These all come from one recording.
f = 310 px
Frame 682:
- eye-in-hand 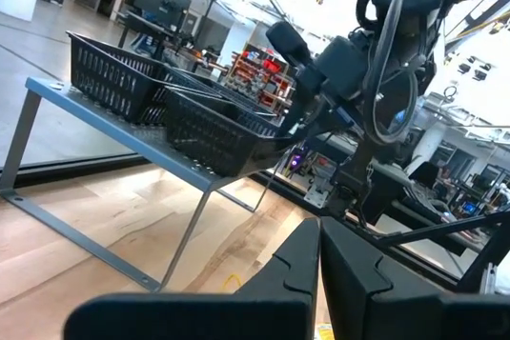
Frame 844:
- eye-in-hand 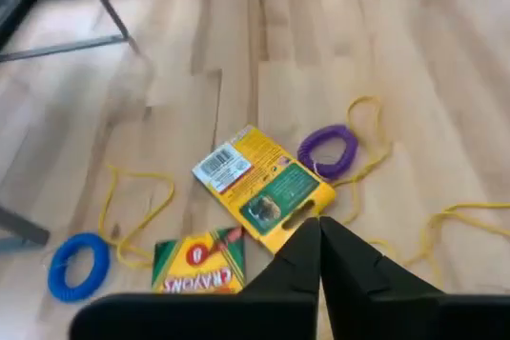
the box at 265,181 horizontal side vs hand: left
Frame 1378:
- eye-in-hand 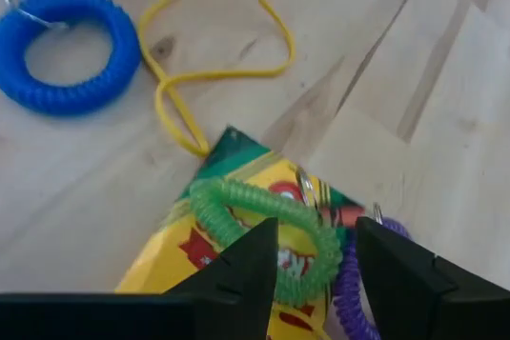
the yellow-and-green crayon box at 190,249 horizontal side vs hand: left
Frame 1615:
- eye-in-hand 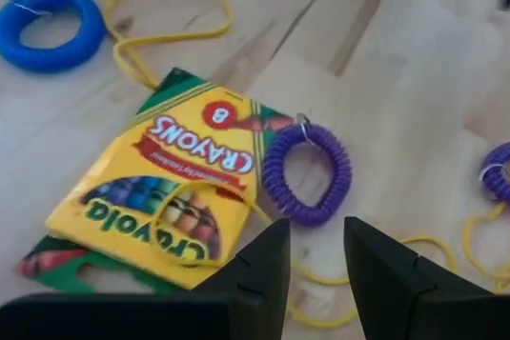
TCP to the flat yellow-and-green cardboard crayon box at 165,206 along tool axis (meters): 0.021
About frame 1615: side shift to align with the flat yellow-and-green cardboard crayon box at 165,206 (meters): left by 0.063
